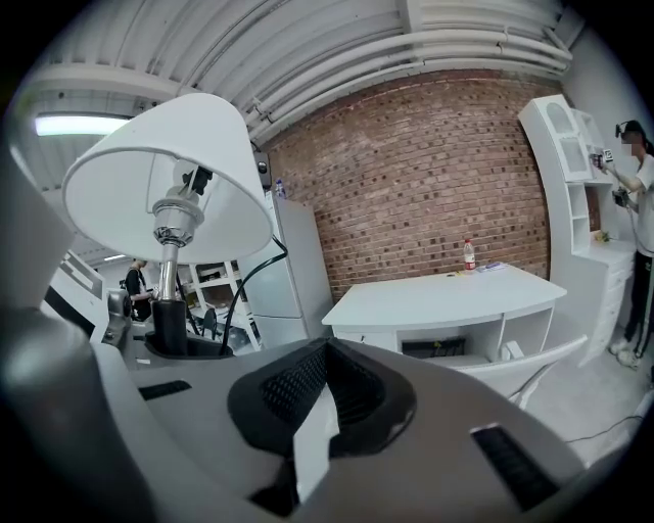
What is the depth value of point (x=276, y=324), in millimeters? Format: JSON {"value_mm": 1058}
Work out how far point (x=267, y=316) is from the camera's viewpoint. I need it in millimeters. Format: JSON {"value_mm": 1081}
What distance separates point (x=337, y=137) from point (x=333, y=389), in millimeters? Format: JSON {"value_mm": 1637}
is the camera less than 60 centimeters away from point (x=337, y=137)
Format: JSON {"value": false}
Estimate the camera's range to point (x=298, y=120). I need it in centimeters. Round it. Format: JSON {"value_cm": 129}
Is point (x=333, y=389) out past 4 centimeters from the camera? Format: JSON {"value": true}
